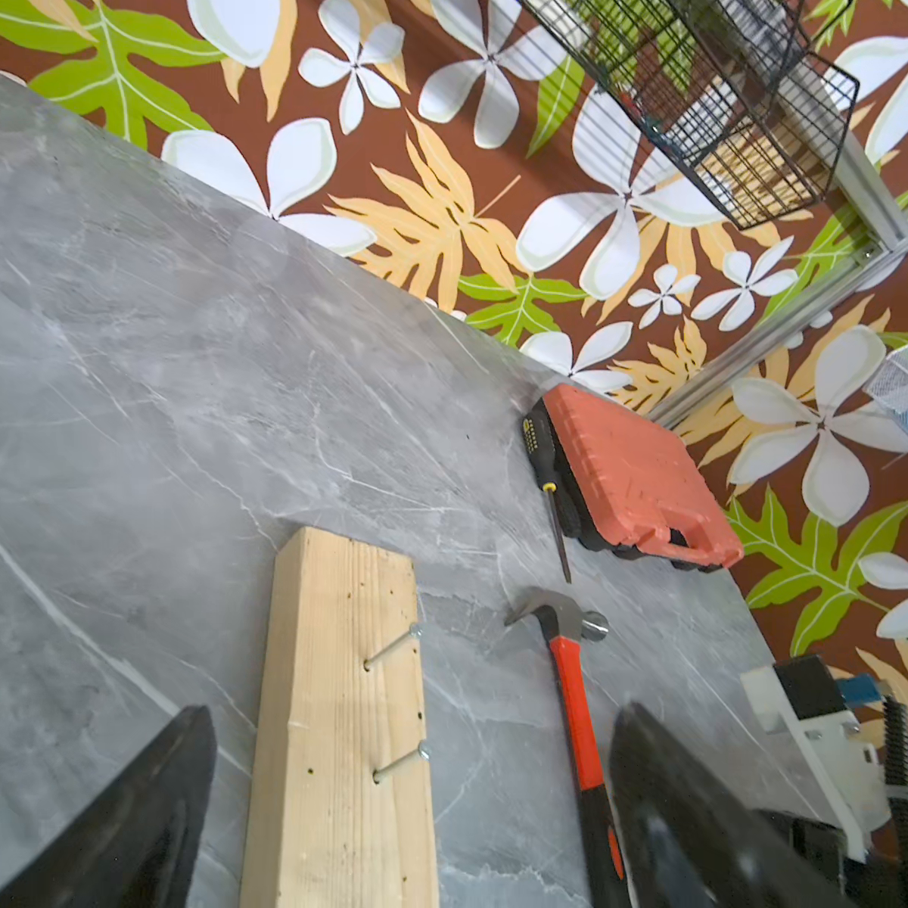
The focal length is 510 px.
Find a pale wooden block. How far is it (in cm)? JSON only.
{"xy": [340, 834], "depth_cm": 22.1}
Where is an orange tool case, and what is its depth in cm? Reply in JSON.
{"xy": [637, 505], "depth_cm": 53.2}
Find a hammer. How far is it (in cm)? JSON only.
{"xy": [567, 626], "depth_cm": 42.8}
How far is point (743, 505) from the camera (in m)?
0.80
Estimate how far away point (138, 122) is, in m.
0.48
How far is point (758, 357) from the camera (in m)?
0.82
